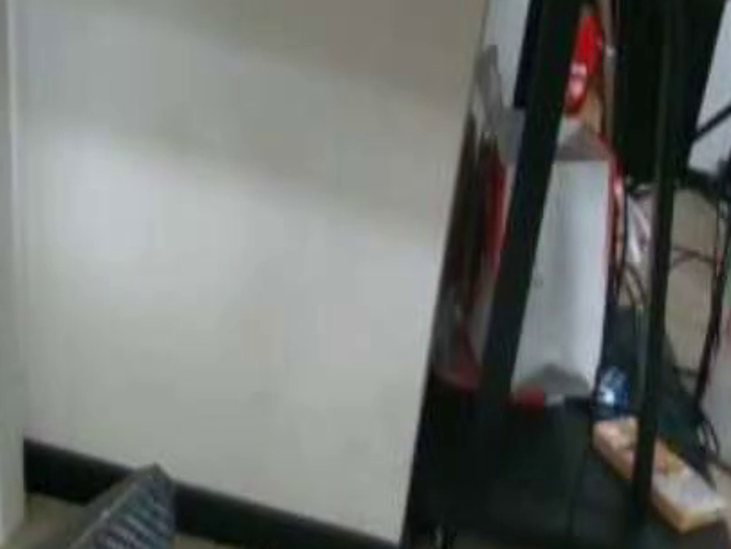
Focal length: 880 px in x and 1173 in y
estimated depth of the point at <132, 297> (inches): 37.0
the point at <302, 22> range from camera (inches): 33.0
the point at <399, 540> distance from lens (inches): 38.0
